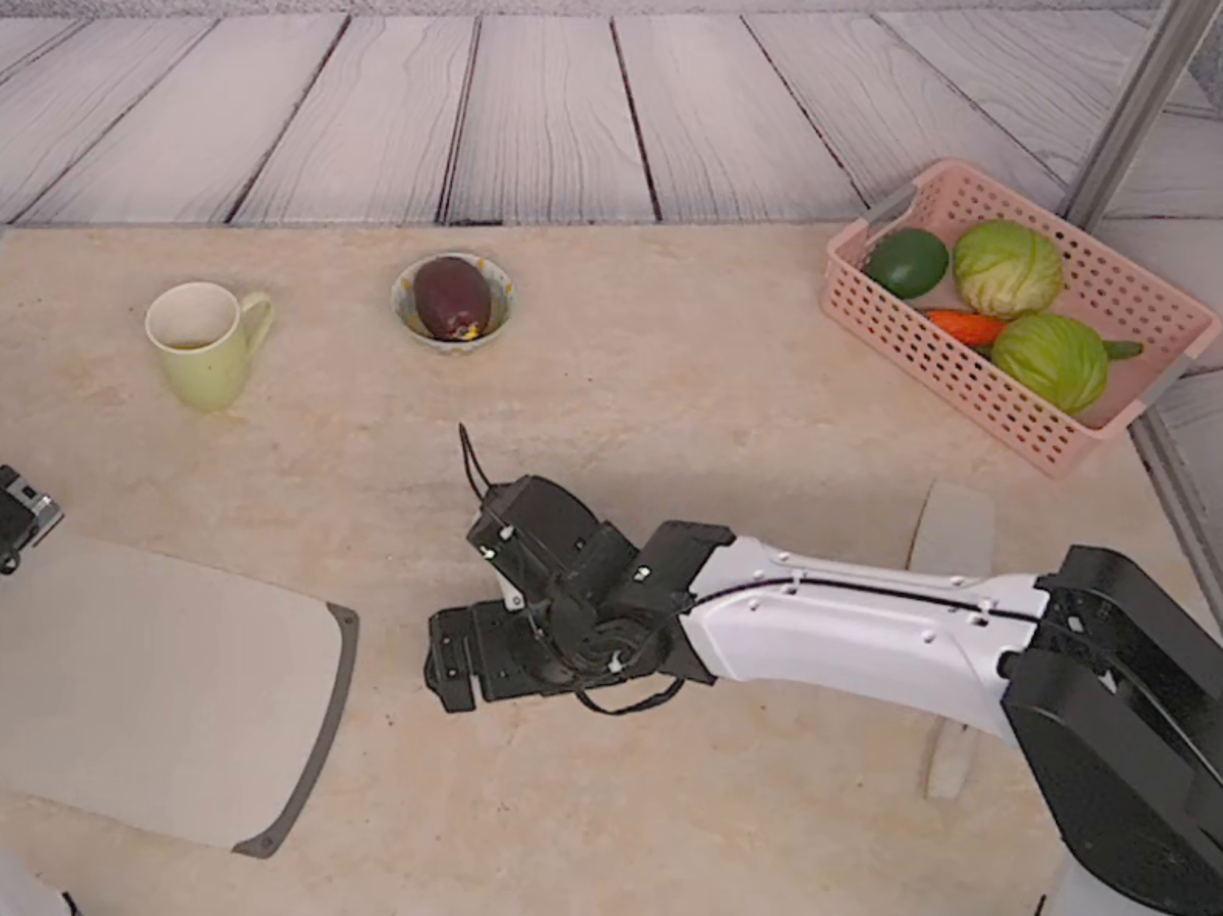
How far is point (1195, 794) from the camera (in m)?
0.47
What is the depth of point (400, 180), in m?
1.23
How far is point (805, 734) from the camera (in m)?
0.89
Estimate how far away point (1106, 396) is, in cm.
102.4
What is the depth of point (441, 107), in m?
1.15
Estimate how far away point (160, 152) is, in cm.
119.8
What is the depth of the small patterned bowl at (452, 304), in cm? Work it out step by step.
Edge pixels: (392, 304), (513, 304)
Actual size ≈ 11.6 cm
Size in pixels = 513 - 392 = 121 px
Focal length ≈ 1170 px
Depth = focal length × actual size / size in pixels = 1170 × 11.6 / 121 = 112.2 cm
